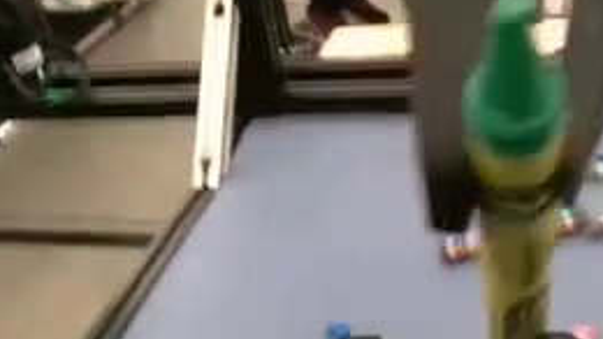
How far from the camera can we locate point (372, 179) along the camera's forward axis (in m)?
0.526

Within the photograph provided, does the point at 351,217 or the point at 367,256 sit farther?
the point at 351,217

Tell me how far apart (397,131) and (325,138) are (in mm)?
55

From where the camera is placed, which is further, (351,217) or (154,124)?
(154,124)

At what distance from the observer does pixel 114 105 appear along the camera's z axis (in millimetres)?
690

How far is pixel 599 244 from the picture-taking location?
420 mm

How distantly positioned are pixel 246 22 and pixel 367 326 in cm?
30.1

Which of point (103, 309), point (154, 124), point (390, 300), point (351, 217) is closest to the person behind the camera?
point (390, 300)

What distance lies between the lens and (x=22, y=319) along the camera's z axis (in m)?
1.783

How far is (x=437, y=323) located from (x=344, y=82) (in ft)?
0.950

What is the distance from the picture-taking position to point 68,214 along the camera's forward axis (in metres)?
2.160

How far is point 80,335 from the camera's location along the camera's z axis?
0.431 m

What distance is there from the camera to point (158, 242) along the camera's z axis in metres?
0.500

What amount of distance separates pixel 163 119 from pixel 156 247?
199 mm

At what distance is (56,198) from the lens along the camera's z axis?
226.0 centimetres

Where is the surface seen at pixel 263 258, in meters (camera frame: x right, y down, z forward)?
(-0.023, 0.055, 0.469)

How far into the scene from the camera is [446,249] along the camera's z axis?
432mm

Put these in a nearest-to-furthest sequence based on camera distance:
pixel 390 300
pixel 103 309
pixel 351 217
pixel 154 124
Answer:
pixel 390 300, pixel 103 309, pixel 351 217, pixel 154 124

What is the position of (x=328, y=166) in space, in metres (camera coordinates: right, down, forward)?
(0.020, -0.002, 0.554)

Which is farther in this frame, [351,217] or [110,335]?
[351,217]

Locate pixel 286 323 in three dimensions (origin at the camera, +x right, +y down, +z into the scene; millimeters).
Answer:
(-8, 84, 410)

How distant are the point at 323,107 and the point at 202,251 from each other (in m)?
0.192

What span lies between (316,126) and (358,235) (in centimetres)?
15.9
